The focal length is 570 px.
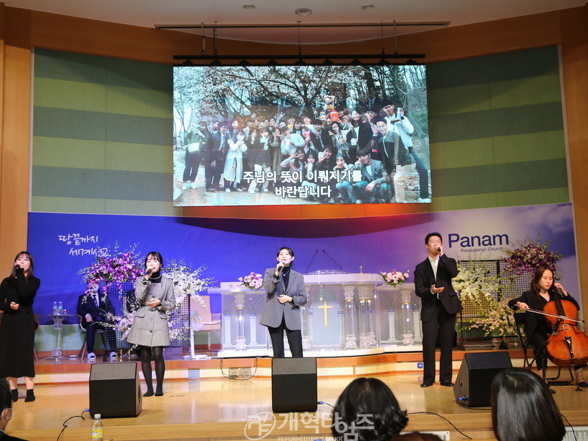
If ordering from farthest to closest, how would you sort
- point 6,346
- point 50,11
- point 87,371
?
1. point 50,11
2. point 87,371
3. point 6,346

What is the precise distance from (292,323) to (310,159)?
3.72 metres

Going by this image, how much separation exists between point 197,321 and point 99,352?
5.23 ft

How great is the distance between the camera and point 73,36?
8957mm

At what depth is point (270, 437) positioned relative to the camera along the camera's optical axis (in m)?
4.21

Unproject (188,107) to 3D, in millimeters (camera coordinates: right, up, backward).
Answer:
(-1655, 1761, -8976)

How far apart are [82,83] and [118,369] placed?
232 inches

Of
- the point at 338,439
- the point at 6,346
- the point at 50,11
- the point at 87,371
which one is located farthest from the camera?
the point at 50,11

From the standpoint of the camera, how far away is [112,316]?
8.18m

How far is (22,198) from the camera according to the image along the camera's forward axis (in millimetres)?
8401

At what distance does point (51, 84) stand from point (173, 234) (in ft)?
9.70

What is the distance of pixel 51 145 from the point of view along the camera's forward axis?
8.75 metres

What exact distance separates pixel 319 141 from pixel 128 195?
3.17 metres

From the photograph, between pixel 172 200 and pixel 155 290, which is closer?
pixel 155 290

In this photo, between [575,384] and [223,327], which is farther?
[223,327]

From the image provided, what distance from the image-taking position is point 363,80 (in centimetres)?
915

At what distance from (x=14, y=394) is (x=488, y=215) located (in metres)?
7.06

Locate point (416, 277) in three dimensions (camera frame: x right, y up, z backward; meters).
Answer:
(1.27, -0.59, -5.95)

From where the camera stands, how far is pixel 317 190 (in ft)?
29.3

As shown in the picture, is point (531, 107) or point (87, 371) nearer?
point (87, 371)

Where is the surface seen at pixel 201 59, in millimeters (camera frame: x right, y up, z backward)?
(-1443, 2524, -8986)

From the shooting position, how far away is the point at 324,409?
4736 millimetres

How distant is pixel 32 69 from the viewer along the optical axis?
8.72 meters
